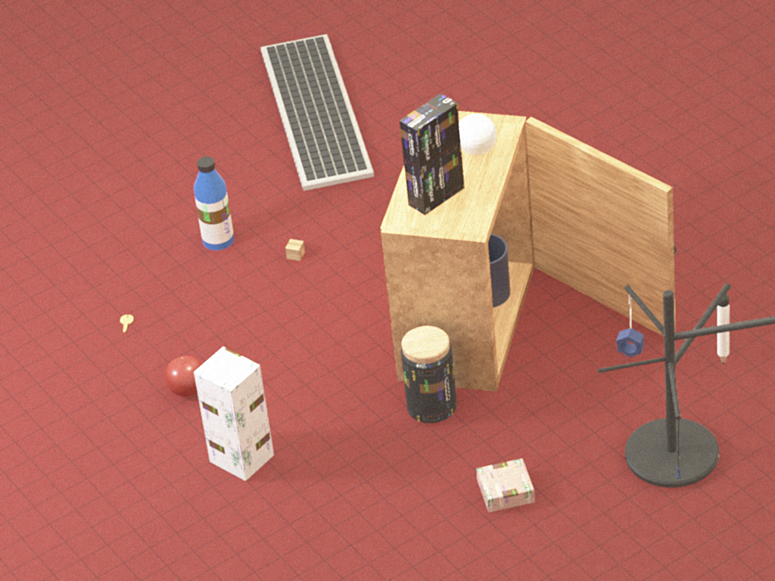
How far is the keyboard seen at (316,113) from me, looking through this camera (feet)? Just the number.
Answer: 16.9
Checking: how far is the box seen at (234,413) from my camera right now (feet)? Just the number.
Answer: 14.4
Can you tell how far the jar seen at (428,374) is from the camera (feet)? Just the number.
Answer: 14.6
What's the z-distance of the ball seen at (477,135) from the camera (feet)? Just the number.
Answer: 14.7
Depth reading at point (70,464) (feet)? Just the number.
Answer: 14.9
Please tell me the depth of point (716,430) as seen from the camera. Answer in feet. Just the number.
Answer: 14.7
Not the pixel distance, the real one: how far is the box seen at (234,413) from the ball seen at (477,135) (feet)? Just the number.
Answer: 2.0
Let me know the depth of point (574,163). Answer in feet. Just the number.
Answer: 15.0
